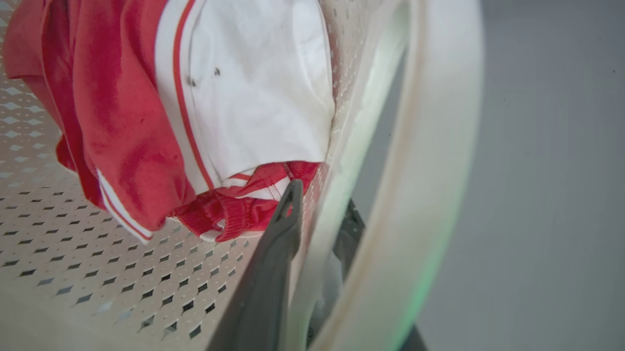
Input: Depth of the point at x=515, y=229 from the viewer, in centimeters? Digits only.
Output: 22.9
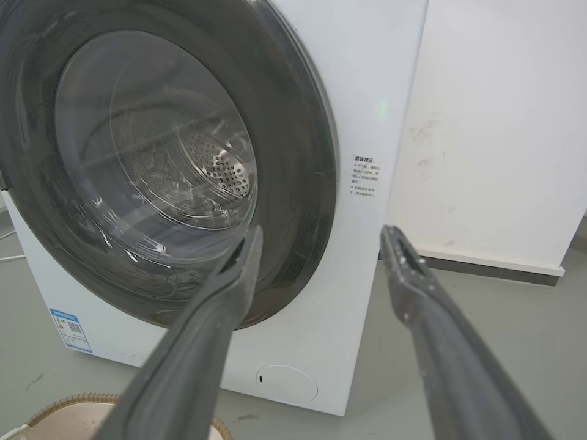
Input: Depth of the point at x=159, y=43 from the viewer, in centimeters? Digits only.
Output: 33.6
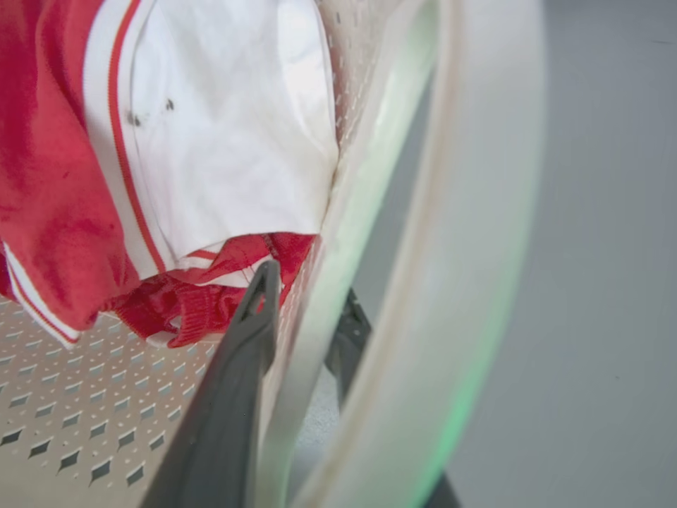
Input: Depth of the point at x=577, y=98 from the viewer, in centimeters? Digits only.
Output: 29.5
